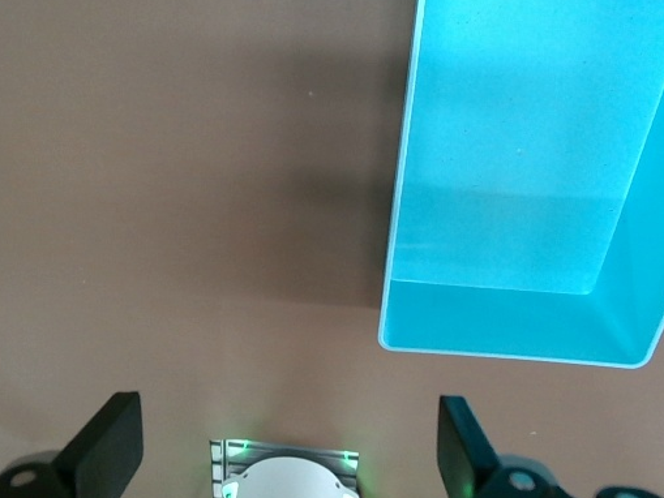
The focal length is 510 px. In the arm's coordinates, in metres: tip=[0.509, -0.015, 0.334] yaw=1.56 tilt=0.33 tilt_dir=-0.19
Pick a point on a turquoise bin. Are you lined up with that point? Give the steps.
Turquoise bin: at (573, 137)
Spot straight below the gripper: (333, 135)
Error right in the picture ≈ 0.218 m
Error up in the picture ≈ 0.001 m
Picture right, in the arm's axes = (cos(yaw), sin(yaw)) = (cos(1.56), sin(1.56)) = (0.011, 1.000)
Picture up, in the arm's axes = (-sin(yaw), cos(yaw)) = (-1.000, 0.011)
Move = error right × picture right + error up × picture up = 0.218 × (0.011, 1.000) + 0.001 × (-1.000, 0.011) = (0.001, 0.218) m
Goal = tip + move = (0.509, -0.015) + (0.001, 0.218) = (0.510, 0.203) m
Length of the move = √(0.001² + 0.218²) = 0.218 m
Lined up (within 0.02 m)? 0.218 ≥ 0.02, so no
